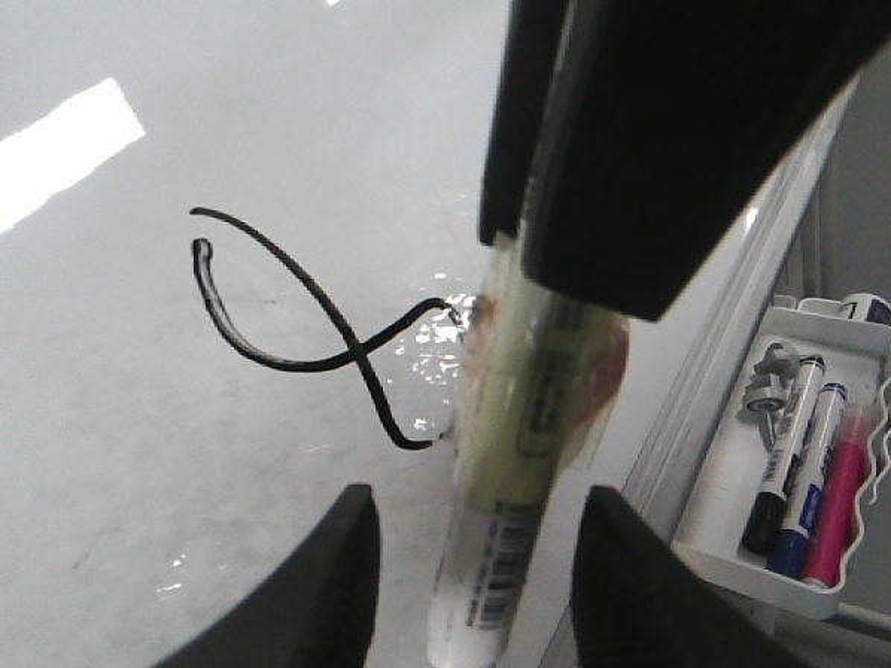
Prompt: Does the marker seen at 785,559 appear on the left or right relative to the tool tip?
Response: right

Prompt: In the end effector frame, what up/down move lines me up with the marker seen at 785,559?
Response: down 173 millimetres

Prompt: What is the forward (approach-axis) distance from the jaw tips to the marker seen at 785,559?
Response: about 216 millimetres

